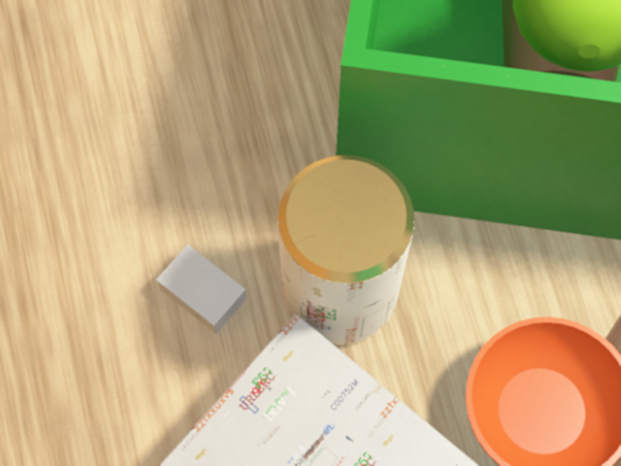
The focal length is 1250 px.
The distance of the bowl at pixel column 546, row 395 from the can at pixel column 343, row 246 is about 17.1 centimetres.
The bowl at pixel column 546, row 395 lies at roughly 69.1 centimetres from the camera.
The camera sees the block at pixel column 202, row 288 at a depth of 69.7 centimetres.
